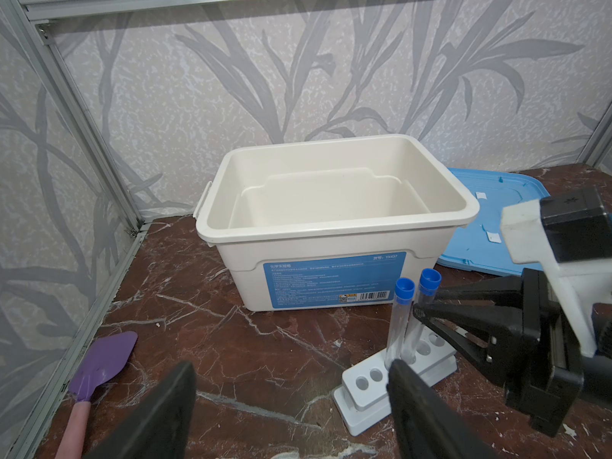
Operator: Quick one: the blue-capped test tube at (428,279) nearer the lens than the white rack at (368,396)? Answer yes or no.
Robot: yes
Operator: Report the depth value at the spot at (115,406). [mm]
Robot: approximately 310 mm
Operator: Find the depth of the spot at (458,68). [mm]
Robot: approximately 572 mm
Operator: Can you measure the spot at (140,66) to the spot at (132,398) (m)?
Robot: approximately 0.522 m
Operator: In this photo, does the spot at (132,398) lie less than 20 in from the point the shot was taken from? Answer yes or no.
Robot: yes
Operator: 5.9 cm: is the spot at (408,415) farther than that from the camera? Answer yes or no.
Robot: yes
